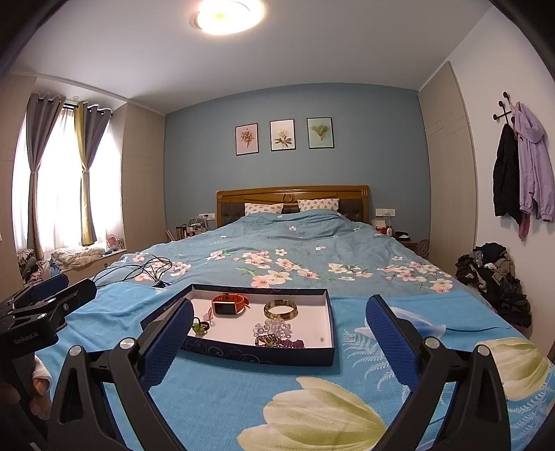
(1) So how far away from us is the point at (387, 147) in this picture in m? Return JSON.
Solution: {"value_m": 2.11}
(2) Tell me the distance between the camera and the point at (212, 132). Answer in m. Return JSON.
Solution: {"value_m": 2.49}
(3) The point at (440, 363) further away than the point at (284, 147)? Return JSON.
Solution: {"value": false}
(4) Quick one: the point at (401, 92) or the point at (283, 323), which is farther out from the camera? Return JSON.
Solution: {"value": "point at (401, 92)"}
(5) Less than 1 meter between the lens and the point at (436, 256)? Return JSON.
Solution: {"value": false}
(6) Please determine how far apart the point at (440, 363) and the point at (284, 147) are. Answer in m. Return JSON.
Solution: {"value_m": 2.58}
